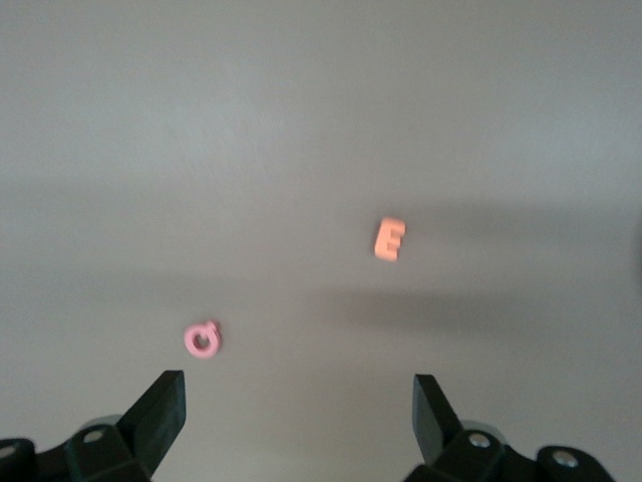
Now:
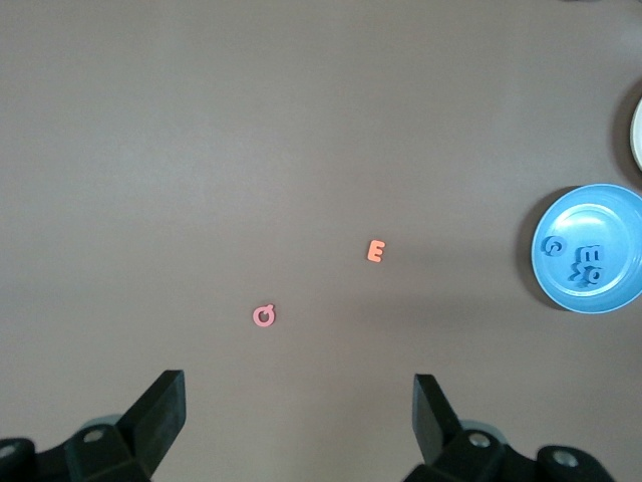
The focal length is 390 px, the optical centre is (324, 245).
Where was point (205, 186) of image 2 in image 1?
[96, 122]
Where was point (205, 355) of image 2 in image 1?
[115, 395]
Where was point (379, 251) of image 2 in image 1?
[395, 240]
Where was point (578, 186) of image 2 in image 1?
out of view
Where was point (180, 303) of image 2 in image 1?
[71, 315]
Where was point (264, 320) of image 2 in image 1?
[202, 348]
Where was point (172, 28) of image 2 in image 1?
out of view
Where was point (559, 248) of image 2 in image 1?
out of view
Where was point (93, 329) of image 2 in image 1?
out of view
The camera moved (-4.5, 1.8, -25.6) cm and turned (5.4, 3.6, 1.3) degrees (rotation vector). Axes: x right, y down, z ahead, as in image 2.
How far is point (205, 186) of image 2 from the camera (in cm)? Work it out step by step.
In image 1: (96, 122)
Lens distortion: small
With the camera's turn undone = (96, 122) rotated by (-5.4, -3.6, -1.3) degrees = (66, 163)
Disparity in x = 66 - 205 = -139 px
Pixels from centre = 66 - 324 = -258 px
Depth = (focal length * move right - pixels from centre * move ahead) / disparity = (390 * (-4.5) - (-258) * (-25.6)) / (-139) = (-1755 - 6604.8) / (-139) = -8359.8 / (-139) = 60.1 cm
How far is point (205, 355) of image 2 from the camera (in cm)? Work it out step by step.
In image 1: (115, 395)
Lens distortion: small
With the camera's turn undone = (115, 395) rotated by (-5.4, -3.6, -1.3) degrees = (76, 451)
Disparity in x = 76 - 205 = -129 px
Pixels from centre = 76 - 324 = -248 px
Depth = (focal length * move right - pixels from centre * move ahead) / disparity = (390 * (-4.5) - (-248) * (-25.6)) / (-129) = (-1755 - 6348.8) / (-129) = -8103.8 / (-129) = 62.8 cm
